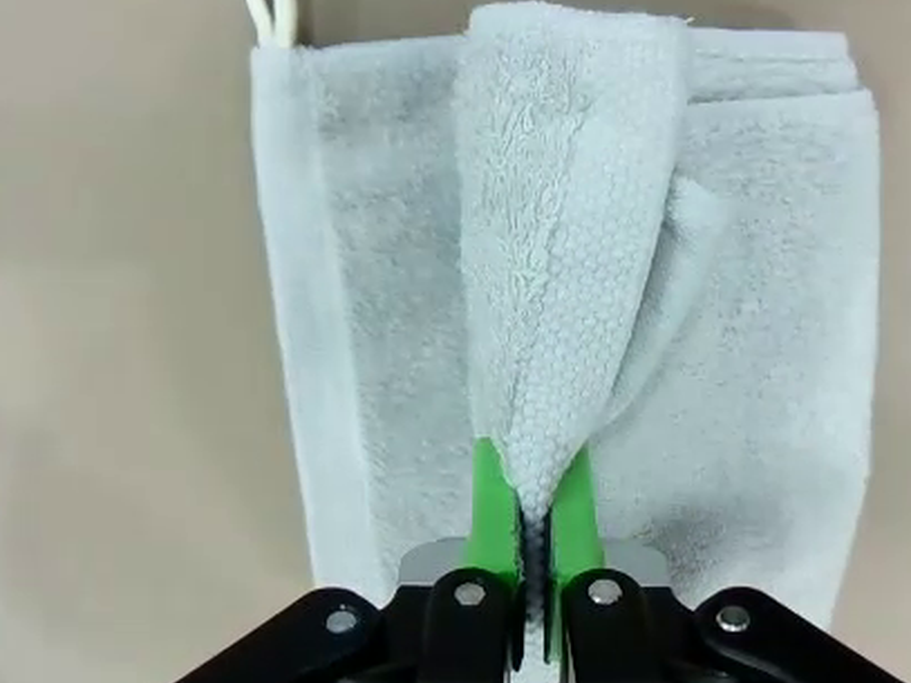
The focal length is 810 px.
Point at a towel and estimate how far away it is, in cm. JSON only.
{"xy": [560, 227], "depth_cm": 13.7}
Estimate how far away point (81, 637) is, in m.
0.255
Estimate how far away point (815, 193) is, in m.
0.191
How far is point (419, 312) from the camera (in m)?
0.218
